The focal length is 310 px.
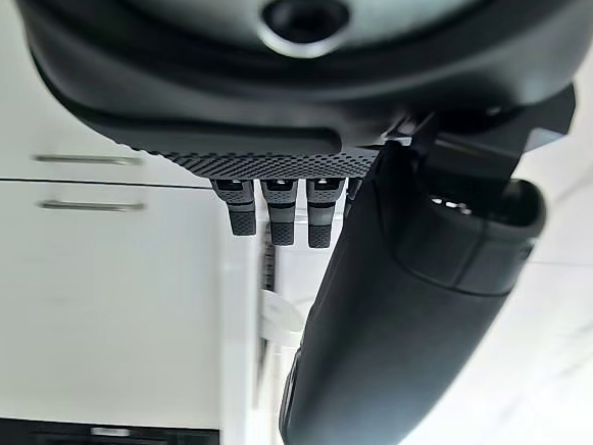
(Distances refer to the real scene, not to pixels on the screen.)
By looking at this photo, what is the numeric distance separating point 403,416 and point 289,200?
0.12m

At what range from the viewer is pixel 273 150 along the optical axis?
71 millimetres

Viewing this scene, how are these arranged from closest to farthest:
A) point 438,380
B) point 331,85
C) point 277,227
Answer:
point 331,85
point 438,380
point 277,227

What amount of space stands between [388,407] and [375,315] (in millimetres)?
31

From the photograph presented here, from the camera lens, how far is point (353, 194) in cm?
16.5

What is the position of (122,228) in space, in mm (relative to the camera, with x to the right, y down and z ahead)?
(-242, 8, 438)

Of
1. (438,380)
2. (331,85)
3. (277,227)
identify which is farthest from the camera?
(277,227)

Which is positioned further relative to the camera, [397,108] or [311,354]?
[311,354]

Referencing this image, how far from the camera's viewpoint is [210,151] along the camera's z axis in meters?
0.07

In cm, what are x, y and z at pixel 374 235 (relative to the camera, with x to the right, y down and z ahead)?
(1.7, 0.3, 6.7)

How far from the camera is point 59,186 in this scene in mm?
425

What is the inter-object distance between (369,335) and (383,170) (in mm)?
37

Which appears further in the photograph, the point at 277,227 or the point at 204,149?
the point at 277,227

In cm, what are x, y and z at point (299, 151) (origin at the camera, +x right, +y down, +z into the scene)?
(0.1, -1.6, 7.2)

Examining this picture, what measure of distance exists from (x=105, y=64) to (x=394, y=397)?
0.307 ft

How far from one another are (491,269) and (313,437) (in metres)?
0.07

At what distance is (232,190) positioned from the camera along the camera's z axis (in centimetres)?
15.2

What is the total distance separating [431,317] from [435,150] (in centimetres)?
3.5

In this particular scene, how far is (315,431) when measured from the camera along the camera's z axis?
0.283 ft

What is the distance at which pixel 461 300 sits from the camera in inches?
2.47

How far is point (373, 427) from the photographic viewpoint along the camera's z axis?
0.268 feet

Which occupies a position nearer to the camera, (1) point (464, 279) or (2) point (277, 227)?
(1) point (464, 279)

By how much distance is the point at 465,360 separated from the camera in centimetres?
7.3
